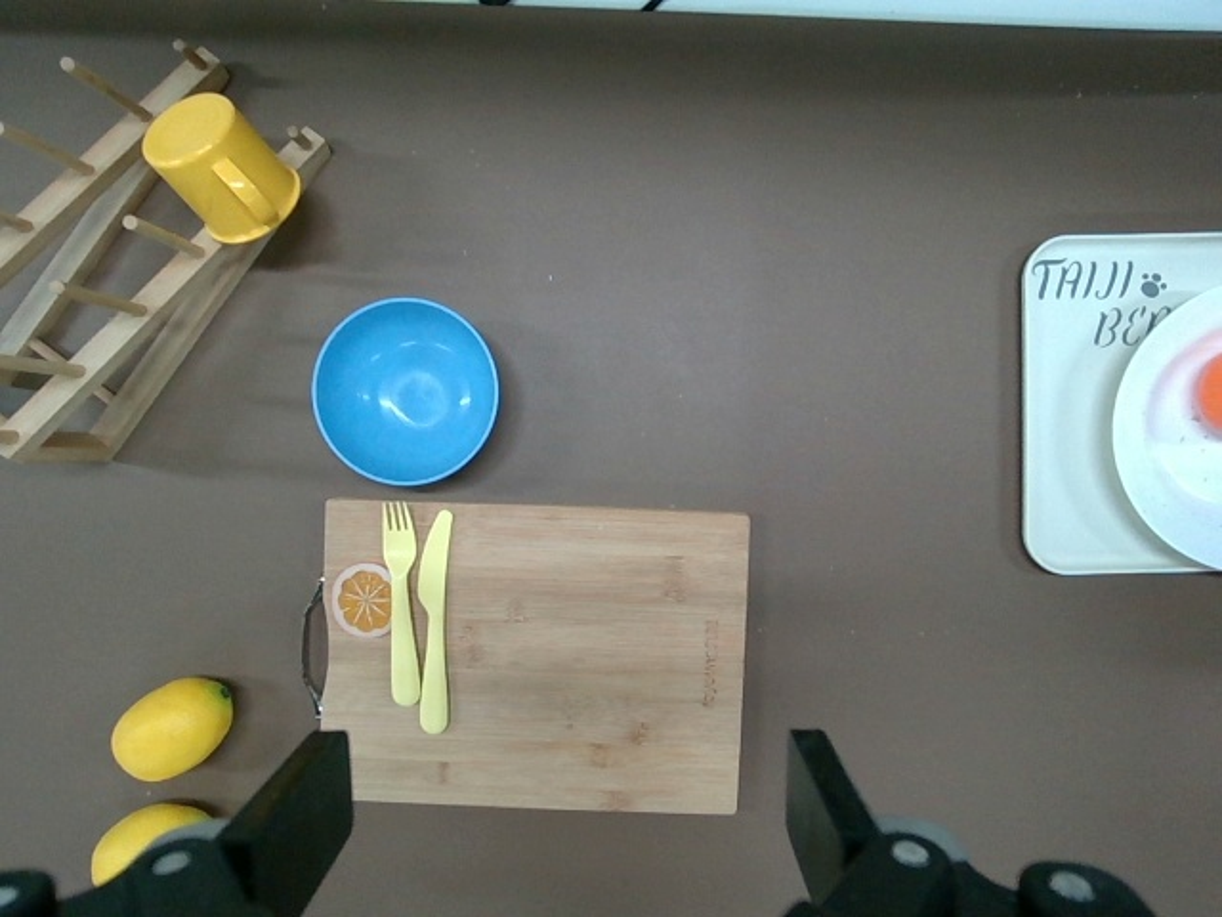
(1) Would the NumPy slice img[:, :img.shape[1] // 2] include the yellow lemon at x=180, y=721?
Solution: yes
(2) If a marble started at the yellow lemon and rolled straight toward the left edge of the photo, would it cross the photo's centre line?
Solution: no
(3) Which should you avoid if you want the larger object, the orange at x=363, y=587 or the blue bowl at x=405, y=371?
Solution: the orange
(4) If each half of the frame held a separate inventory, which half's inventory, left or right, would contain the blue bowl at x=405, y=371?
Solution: left
